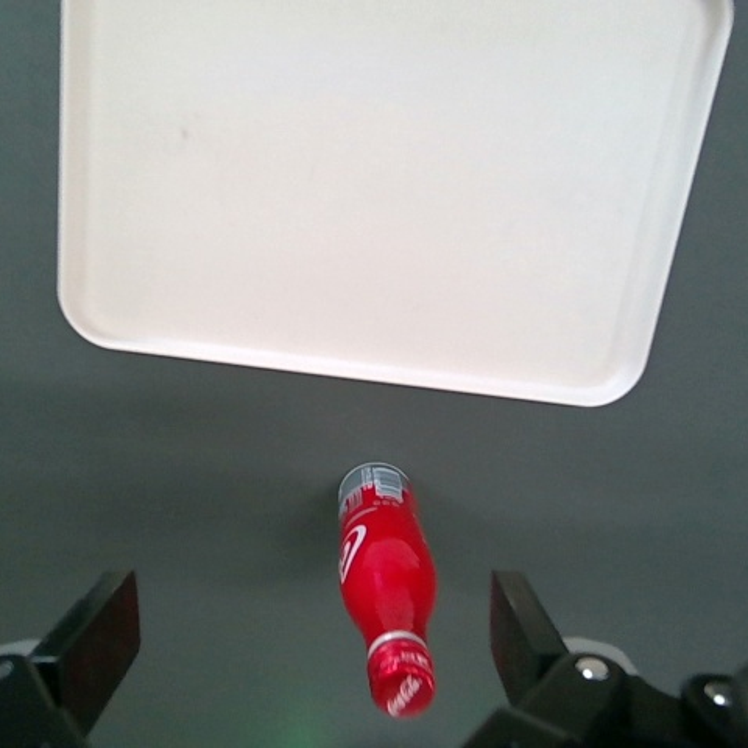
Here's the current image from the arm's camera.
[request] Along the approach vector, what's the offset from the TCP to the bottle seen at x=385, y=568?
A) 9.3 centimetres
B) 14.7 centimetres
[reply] B
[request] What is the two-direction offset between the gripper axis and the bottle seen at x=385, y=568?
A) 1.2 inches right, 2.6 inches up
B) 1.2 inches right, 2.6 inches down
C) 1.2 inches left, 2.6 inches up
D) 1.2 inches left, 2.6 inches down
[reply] B
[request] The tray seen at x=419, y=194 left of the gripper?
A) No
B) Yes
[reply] A
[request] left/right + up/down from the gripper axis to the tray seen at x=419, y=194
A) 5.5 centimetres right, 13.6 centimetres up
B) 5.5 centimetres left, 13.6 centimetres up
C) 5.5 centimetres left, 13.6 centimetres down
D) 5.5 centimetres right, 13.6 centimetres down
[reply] A
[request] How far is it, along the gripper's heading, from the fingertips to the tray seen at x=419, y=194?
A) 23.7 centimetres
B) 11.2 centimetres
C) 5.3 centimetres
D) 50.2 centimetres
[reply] A
